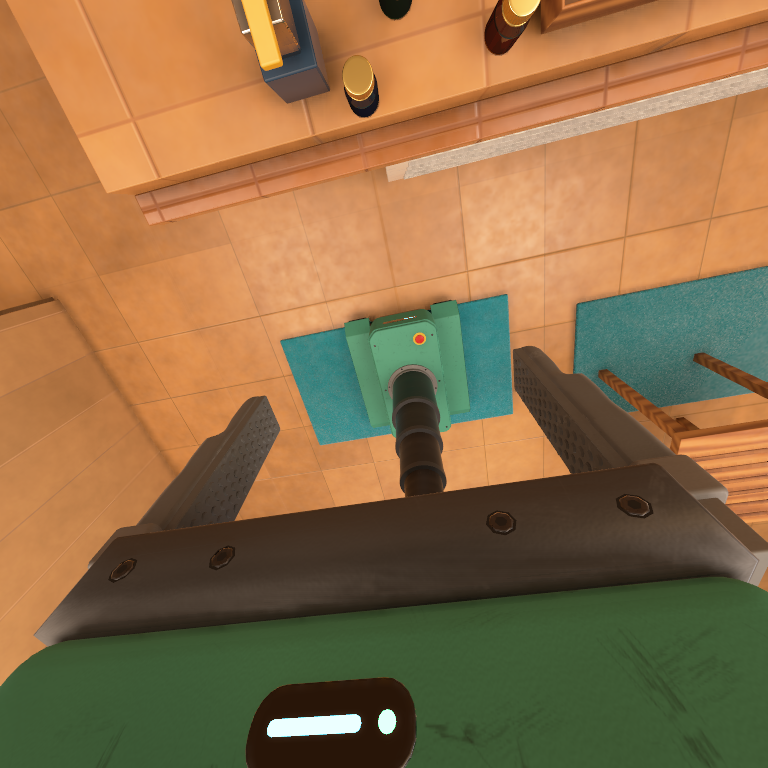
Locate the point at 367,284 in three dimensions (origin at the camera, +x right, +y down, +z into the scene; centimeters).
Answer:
(-6.8, -41.2, 138.7)

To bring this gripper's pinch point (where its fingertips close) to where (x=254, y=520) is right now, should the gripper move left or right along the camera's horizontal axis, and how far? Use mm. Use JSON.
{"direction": "left", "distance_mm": 28}

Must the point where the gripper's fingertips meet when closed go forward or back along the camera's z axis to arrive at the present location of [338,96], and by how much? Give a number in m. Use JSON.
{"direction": "forward", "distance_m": 0.219}

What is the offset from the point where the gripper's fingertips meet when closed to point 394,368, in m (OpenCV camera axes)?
(0.039, -0.064, 1.148)

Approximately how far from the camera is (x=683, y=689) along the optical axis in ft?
0.111

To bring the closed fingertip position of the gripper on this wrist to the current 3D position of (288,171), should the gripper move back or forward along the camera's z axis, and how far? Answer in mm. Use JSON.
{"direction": "forward", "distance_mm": 296}

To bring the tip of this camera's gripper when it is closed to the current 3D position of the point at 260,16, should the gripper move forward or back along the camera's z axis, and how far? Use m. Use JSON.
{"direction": "forward", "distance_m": 0.084}

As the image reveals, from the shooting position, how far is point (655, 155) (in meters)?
1.160

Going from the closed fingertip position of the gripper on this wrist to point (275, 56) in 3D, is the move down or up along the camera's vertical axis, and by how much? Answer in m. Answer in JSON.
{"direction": "up", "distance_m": 0.245}

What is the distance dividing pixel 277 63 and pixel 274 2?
0.115 feet

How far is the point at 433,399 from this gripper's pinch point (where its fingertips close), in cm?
100.6

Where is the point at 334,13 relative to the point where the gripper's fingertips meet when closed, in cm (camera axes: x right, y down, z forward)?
(-5.2, -38.1, 18.8)

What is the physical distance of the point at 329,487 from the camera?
192.7 cm

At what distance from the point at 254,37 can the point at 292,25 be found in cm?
5.1

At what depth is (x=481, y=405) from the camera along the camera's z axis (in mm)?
1620

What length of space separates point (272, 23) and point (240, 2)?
0.024m

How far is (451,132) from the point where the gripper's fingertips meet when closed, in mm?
431

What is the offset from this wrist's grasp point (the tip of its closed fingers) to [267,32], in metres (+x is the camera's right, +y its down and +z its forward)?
(-0.086, -0.256, 0.088)

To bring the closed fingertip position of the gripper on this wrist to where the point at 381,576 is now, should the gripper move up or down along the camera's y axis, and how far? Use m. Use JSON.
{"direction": "down", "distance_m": 0.026}

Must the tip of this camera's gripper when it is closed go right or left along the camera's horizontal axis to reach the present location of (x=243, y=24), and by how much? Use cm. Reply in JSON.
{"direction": "left", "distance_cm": 10.5}
